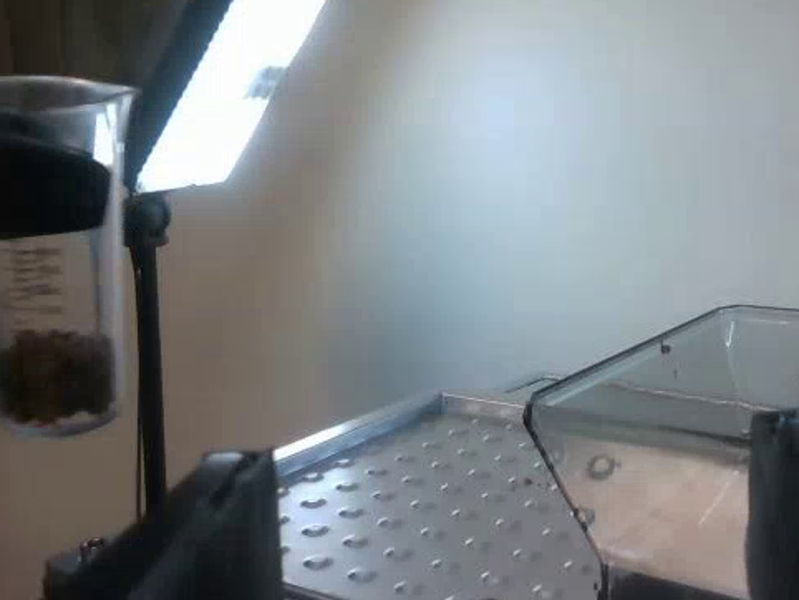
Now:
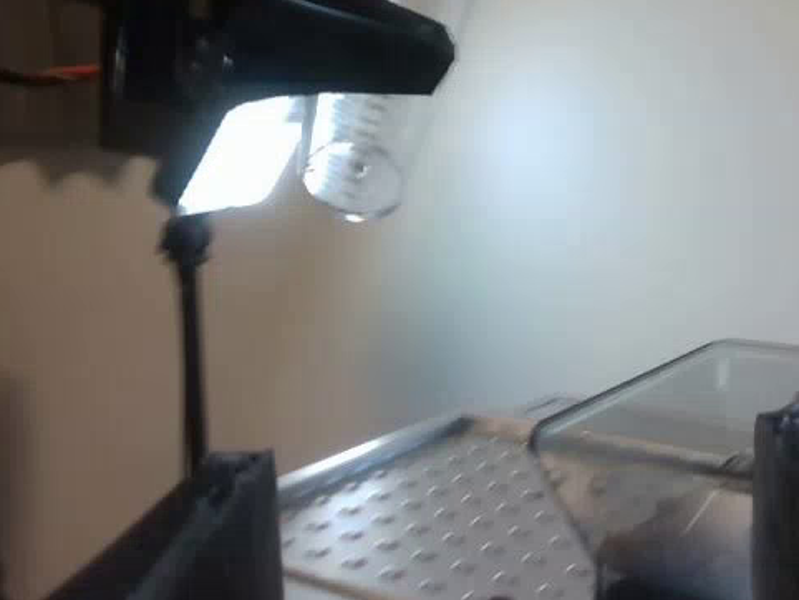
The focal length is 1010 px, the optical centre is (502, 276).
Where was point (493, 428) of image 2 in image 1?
[472, 409]
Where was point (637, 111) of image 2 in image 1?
[616, 87]
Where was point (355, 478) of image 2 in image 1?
[318, 466]
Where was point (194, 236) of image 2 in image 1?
[154, 215]
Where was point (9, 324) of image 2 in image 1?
out of view
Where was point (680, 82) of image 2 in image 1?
[660, 55]
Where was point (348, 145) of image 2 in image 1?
moved
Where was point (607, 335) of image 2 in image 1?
[587, 319]
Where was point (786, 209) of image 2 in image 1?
[771, 186]
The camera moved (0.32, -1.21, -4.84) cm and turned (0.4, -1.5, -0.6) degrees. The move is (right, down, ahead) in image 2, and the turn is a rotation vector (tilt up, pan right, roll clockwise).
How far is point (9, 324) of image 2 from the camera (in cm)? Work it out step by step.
Match in image 1: out of view, so can't triangulate
Depth by eye ≈ 214.6 cm
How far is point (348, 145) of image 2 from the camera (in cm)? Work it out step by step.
Match in image 1: it moved, so can't triangulate
Depth by eye ≈ 35.0 cm
